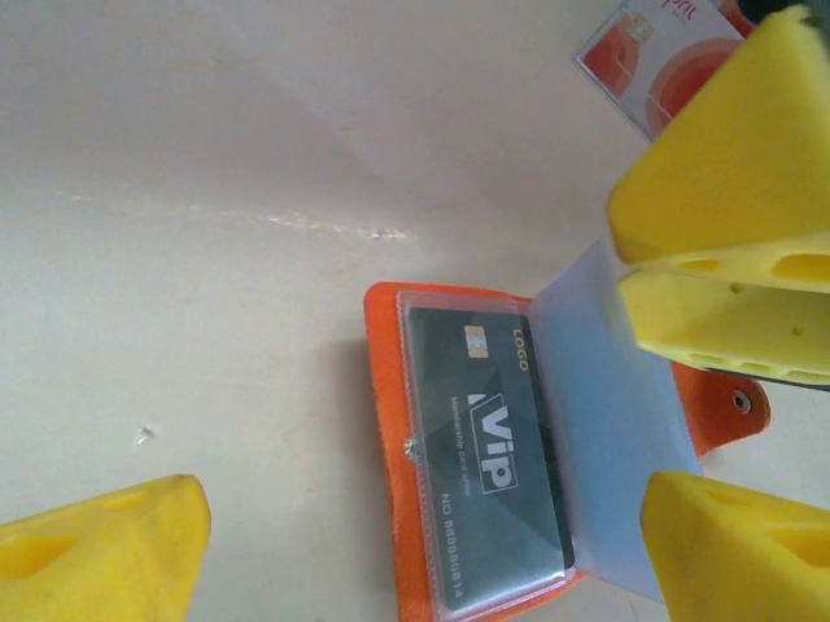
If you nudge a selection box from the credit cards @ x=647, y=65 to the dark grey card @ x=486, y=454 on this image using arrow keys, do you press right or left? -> left
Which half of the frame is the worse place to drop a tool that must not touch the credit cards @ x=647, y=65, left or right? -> right
